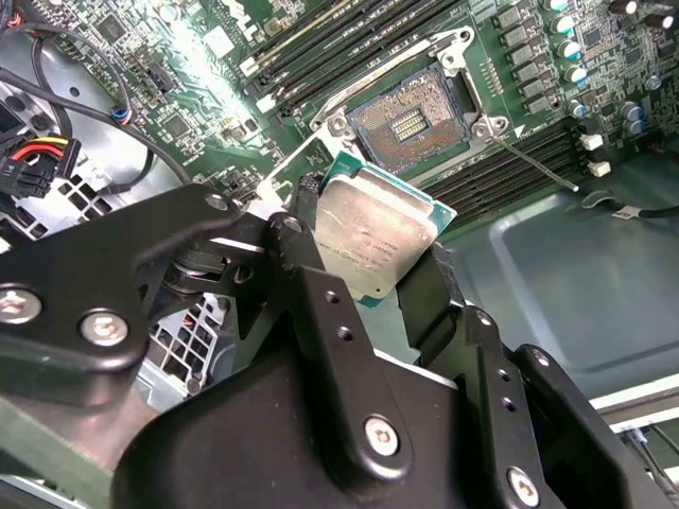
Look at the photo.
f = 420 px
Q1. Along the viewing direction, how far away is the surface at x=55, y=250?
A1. 73 mm from the camera.

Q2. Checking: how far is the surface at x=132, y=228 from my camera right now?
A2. I'd estimate 86 mm.

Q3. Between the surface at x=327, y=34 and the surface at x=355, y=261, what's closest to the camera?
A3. The surface at x=355, y=261.

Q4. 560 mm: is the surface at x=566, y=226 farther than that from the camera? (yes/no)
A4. No.

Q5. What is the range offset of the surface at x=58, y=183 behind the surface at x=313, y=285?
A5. Depth difference is 173 mm.

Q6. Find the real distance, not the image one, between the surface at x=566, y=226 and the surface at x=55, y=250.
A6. Looks like 267 mm.

